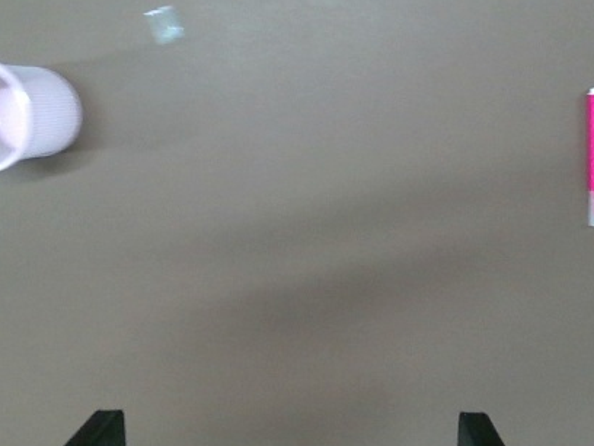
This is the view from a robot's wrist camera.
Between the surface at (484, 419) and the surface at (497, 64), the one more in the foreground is the surface at (484, 419).
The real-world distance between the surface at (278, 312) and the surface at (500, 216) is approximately 0.233 metres.
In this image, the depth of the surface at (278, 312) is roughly 0.560 metres.
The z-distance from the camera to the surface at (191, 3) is 0.486 metres.
